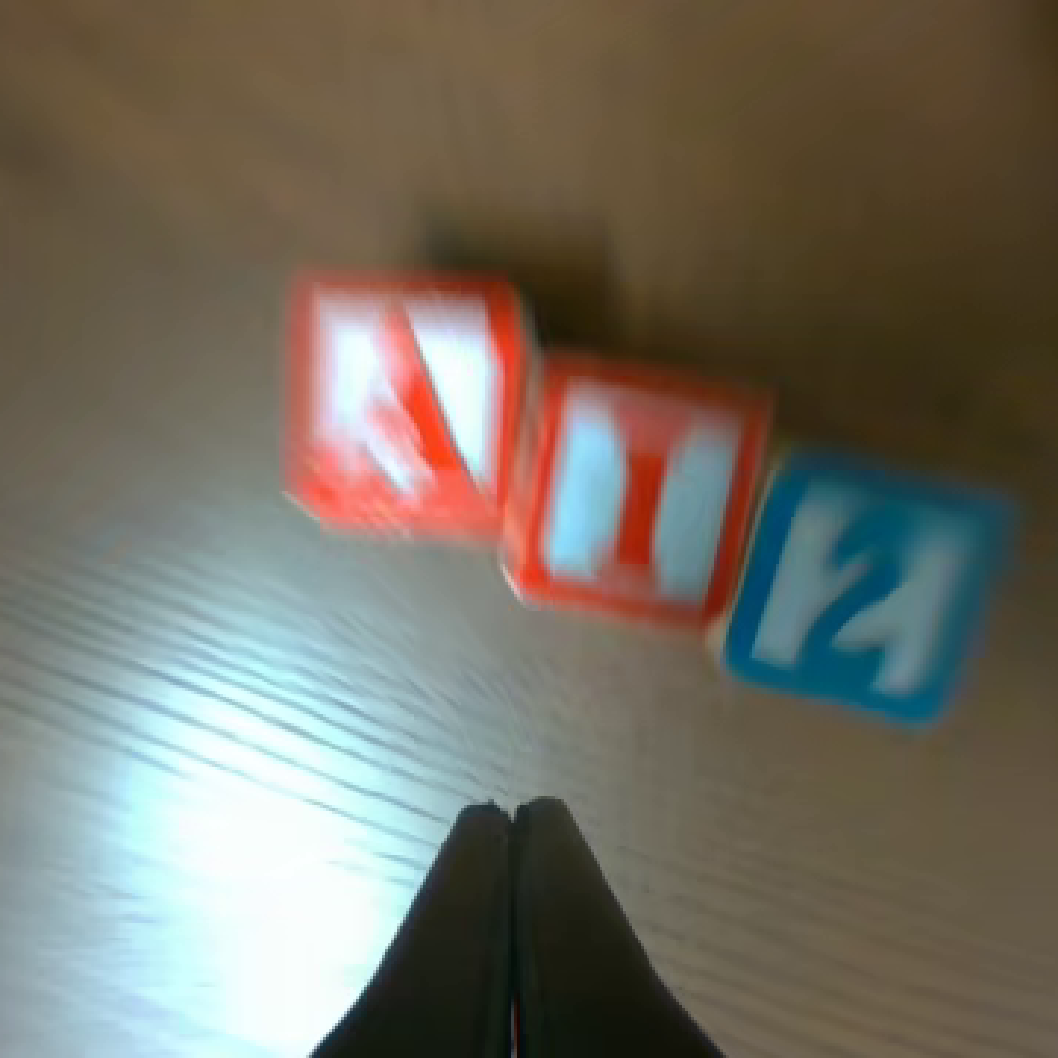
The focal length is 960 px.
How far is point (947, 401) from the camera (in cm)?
14.9
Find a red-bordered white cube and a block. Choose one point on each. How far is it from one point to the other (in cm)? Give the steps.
Red-bordered white cube: pixel (407, 368), depth ~ 12.7 cm
Block: pixel (877, 548), depth ~ 12.3 cm
Gap in the image plane ~ 6.5 cm
Depth gap = 12.7 - 12.3 = 0.4 cm
Distance = sqrt(gap in the image plane**2 + depth gap**2) = sqrt(6.5**2 + 0.4**2) = 6.5 cm
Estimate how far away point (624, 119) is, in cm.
14.9
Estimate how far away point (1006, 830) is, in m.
0.156
